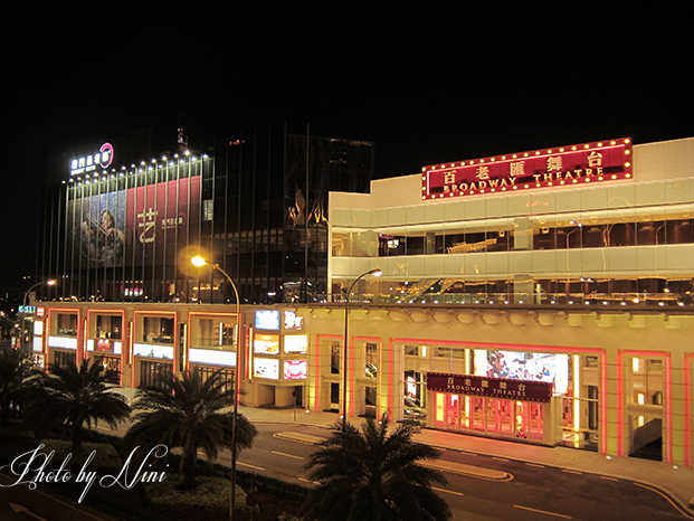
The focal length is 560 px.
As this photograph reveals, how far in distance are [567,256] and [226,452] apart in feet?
73.8

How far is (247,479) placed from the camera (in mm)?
23020

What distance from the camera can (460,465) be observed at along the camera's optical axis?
2688 cm

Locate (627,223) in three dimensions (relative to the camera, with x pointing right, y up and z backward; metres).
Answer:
(16.11, 2.15, -31.52)

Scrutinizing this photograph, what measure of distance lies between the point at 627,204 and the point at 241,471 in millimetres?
25008

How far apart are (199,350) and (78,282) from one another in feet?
81.3

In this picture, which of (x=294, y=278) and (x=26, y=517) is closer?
(x=26, y=517)

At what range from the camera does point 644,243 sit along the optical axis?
3096cm

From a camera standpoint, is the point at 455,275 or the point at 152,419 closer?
the point at 152,419

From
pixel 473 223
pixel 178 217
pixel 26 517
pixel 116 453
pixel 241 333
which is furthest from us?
pixel 178 217

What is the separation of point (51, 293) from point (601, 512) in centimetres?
6360

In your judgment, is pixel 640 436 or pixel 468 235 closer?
pixel 640 436

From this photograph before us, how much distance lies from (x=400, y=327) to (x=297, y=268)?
443 inches

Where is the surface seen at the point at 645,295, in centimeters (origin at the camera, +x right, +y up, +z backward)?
(1479, -174, -2717)

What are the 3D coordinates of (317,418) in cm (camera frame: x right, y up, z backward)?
(-197, -1080, -3811)

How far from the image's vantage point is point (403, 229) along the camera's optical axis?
4068 cm

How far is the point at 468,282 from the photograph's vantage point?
37.1 meters

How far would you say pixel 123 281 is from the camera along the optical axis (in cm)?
5792

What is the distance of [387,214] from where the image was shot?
41679mm

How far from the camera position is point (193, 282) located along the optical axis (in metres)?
51.5

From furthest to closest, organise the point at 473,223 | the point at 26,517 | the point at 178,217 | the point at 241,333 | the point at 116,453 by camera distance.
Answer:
the point at 178,217
the point at 241,333
the point at 473,223
the point at 116,453
the point at 26,517

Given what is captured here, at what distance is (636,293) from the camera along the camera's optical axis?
27984 millimetres

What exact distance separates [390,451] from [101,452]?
18.2 meters
